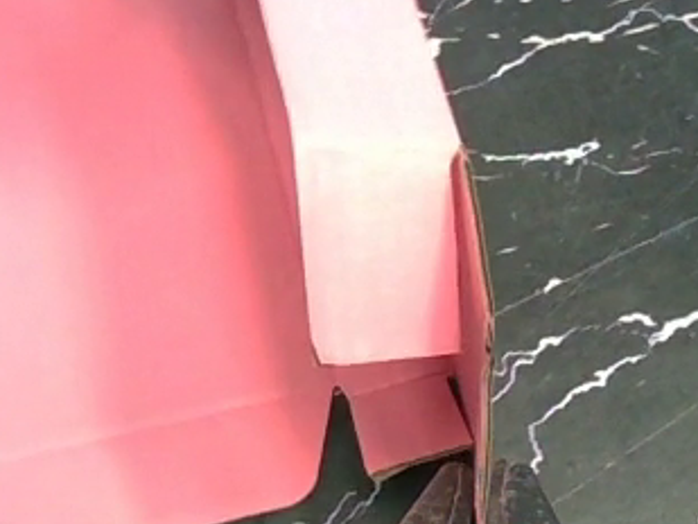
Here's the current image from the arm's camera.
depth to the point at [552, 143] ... 9.0 in
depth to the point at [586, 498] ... 7.4 in
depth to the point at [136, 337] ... 8.2 in
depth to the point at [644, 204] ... 8.7 in
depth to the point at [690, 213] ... 8.6 in
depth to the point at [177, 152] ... 9.0 in
